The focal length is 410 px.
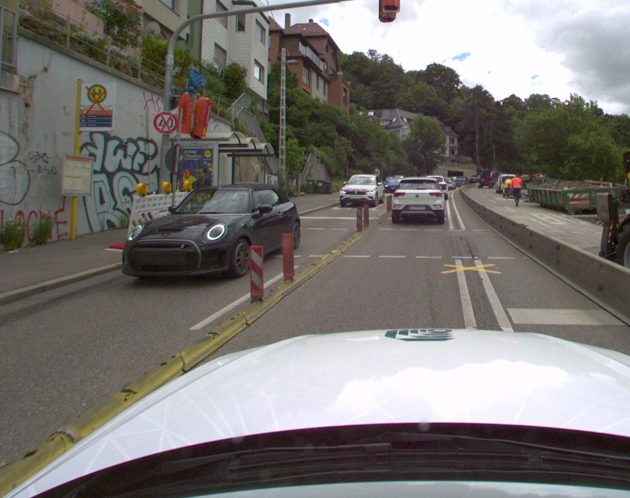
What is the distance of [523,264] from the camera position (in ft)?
21.9

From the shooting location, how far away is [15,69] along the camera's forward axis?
30.9ft

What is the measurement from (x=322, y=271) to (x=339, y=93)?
5656cm

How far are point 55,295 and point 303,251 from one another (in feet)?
12.9

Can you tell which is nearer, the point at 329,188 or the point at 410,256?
the point at 410,256

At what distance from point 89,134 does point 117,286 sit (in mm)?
5924

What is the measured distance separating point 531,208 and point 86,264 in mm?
17687

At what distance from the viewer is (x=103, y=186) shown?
11.7 meters

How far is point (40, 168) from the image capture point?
32.9ft

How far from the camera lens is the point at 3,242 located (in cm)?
937

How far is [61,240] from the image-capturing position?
10.6 m

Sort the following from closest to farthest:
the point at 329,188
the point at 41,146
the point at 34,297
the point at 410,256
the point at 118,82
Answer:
1. the point at 34,297
2. the point at 410,256
3. the point at 41,146
4. the point at 118,82
5. the point at 329,188

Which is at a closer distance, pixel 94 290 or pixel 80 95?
pixel 94 290

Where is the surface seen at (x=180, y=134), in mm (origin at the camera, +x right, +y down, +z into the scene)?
(-3359, -3002, 11556)

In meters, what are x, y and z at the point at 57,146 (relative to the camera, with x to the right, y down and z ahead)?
(-5.43, -2.32, 10.39)

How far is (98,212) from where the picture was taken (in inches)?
456

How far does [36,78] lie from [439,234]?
9.63 metres

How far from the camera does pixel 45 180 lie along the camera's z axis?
1021cm

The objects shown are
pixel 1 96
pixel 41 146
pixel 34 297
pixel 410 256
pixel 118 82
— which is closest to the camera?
pixel 34 297

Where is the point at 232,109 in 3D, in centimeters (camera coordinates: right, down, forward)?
(-422, -744, 2290)

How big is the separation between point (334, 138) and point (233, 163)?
2534cm

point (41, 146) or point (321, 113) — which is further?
point (321, 113)

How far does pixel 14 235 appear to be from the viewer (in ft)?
31.1
